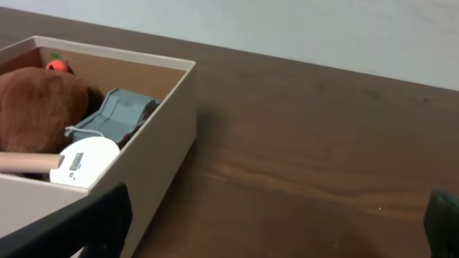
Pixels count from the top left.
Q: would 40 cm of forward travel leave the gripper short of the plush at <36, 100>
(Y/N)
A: N
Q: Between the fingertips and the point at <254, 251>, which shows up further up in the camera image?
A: The fingertips are further up in the camera image.
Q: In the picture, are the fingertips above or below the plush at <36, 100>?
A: The fingertips appear below the plush at <36, 100> in the picture.
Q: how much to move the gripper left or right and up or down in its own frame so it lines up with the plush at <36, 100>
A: Aligning the claw with the plush at <36, 100> in gripper coordinates takes 20.9 cm left and 4.1 cm down.
